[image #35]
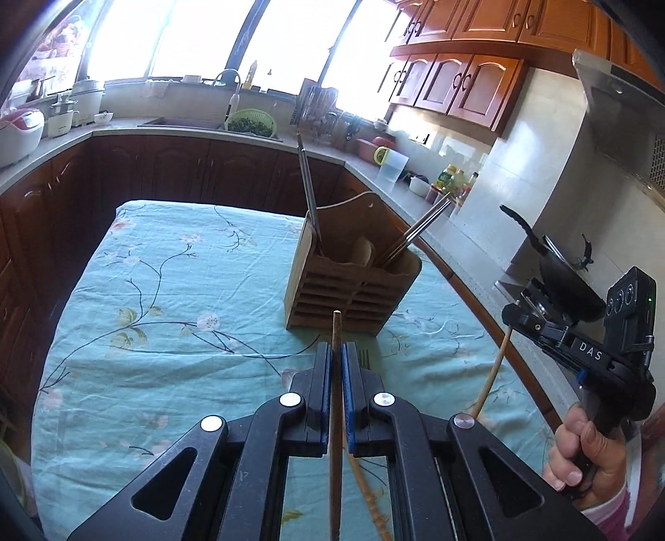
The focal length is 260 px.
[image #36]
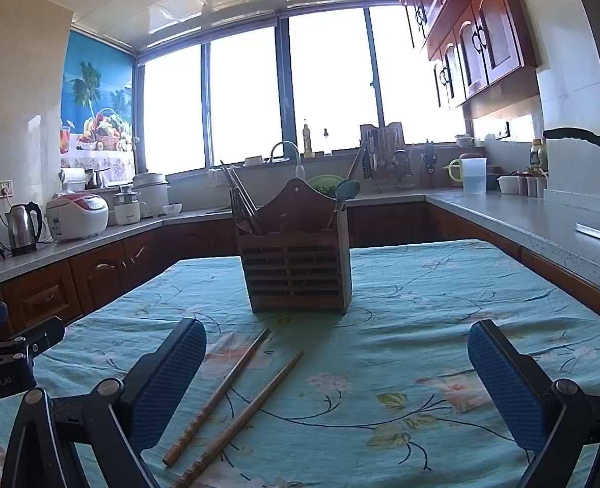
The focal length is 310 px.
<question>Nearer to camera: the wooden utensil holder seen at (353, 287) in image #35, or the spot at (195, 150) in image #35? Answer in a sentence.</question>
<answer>Of the wooden utensil holder seen at (353, 287) in image #35 and the spot at (195, 150) in image #35, the shallower in depth is the wooden utensil holder seen at (353, 287) in image #35.</answer>
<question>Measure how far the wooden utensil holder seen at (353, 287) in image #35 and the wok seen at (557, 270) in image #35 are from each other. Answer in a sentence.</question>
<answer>A straight line from the wooden utensil holder seen at (353, 287) in image #35 to the wok seen at (557, 270) in image #35 would be 0.630 metres long.</answer>
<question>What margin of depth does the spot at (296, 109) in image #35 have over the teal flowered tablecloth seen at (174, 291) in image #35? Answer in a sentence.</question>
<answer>The depth of the spot at (296, 109) in image #35 minus the depth of the teal flowered tablecloth seen at (174, 291) in image #35 comes out to 1.000 metres.</answer>
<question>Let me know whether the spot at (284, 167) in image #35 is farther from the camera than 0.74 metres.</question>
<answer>Yes</answer>
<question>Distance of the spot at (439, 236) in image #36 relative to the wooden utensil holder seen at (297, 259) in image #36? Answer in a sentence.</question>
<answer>distance from the wooden utensil holder seen at (297, 259) in image #36 to the spot at (439, 236) in image #36 is roughly 0.963 metres</answer>
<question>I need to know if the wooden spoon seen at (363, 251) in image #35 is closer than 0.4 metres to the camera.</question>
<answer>Yes</answer>
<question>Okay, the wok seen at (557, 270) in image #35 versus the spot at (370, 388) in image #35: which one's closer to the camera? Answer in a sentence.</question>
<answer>Between the wok seen at (557, 270) in image #35 and the spot at (370, 388) in image #35, the one more in the foreground is the spot at (370, 388) in image #35.</answer>
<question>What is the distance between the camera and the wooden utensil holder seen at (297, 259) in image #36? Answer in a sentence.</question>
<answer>Looking through the camera, the wooden utensil holder seen at (297, 259) in image #36 is about 0.417 metres away.</answer>
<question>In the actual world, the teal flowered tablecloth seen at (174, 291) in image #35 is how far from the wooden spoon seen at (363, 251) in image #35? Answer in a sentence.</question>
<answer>As the crow flies, the teal flowered tablecloth seen at (174, 291) in image #35 to the wooden spoon seen at (363, 251) in image #35 is 0.260 metres.</answer>
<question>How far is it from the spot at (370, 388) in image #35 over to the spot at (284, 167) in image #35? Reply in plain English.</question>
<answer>Straight-line distance, the spot at (370, 388) in image #35 to the spot at (284, 167) in image #35: 1.321 metres.</answer>
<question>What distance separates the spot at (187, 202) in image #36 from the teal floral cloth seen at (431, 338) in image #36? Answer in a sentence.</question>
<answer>As the crow flies, the spot at (187, 202) in image #36 to the teal floral cloth seen at (431, 338) in image #36 is 2.144 metres.</answer>
